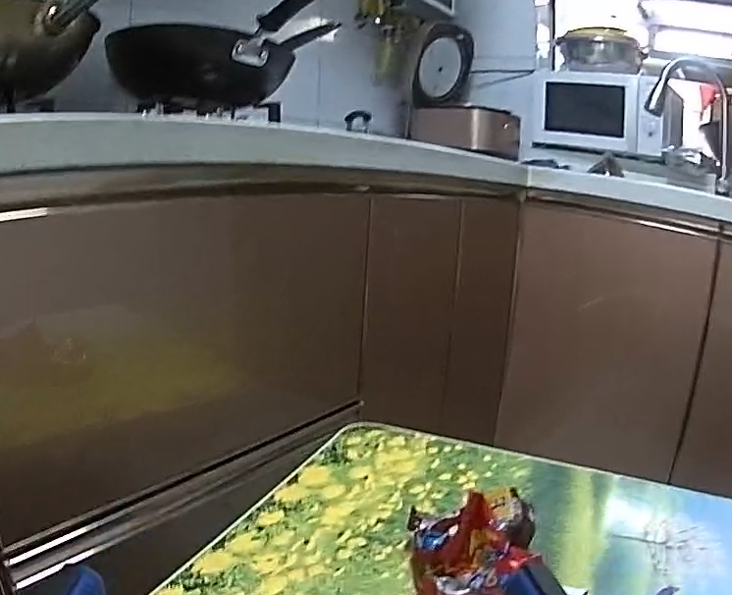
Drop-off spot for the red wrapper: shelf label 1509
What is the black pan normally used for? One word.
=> Cooking
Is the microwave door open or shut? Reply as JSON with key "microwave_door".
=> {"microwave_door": "shut"}
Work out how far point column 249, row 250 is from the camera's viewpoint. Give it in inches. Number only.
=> 26.0
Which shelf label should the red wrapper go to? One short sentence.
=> The red wrapper should go to shelf label 1509.
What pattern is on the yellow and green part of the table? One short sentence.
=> It has a pattern of yellow flowers and green leaves.
